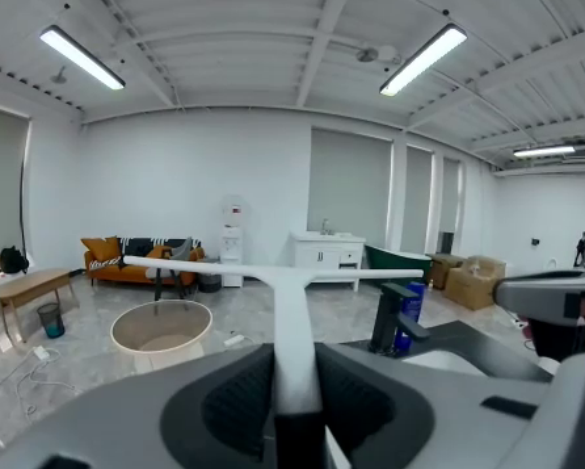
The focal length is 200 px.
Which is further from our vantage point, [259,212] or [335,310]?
[259,212]

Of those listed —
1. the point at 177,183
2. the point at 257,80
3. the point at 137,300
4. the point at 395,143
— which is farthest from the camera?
the point at 395,143

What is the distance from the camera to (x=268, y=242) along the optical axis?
114.74 inches

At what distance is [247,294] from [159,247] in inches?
55.59

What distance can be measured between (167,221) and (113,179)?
1170 mm

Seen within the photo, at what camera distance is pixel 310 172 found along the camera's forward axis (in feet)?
9.851

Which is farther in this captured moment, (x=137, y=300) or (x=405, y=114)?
(x=405, y=114)

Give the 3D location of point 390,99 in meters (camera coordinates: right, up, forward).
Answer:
(1.403, 1.982, 2.425)

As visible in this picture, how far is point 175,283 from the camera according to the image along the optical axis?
1.788 meters

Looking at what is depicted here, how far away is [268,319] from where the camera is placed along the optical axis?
6.132ft

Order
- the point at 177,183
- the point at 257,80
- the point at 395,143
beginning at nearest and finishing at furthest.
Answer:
the point at 257,80 → the point at 177,183 → the point at 395,143

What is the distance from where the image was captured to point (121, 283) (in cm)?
226.5

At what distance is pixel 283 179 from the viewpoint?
2870mm

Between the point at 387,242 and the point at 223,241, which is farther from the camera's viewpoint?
the point at 387,242

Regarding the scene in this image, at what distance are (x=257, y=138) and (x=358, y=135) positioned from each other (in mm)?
1658

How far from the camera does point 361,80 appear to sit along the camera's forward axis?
2.116 meters

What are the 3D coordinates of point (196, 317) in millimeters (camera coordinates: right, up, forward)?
(-694, -586, 1259)

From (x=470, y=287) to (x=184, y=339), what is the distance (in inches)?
129.87

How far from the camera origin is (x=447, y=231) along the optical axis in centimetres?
354.8

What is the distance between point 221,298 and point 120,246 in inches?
74.54

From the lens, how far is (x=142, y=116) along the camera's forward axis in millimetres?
2406

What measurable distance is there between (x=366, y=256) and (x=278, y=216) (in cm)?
149.7

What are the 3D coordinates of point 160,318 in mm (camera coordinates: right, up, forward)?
(-931, -579, 1162)
